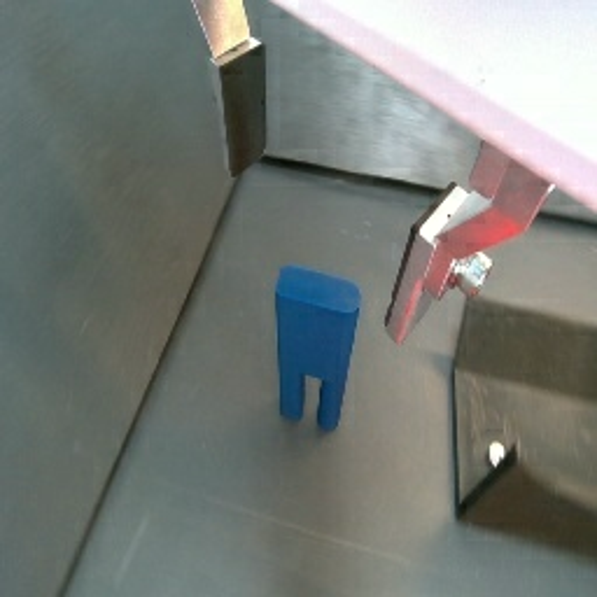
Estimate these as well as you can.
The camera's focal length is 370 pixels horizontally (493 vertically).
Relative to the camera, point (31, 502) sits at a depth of 19 cm.
